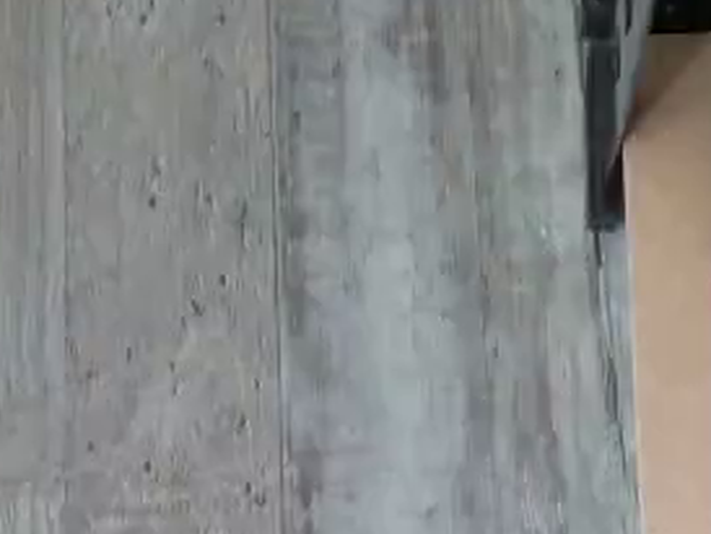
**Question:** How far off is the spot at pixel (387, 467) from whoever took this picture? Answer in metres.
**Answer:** About 0.42 m.

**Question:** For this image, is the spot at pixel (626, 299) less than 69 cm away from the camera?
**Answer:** Yes

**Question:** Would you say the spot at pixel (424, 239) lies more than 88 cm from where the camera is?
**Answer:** No

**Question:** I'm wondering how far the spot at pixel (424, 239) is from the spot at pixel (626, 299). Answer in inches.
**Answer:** roughly 2 in

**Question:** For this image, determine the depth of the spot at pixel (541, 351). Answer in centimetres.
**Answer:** Depth: 42 cm.

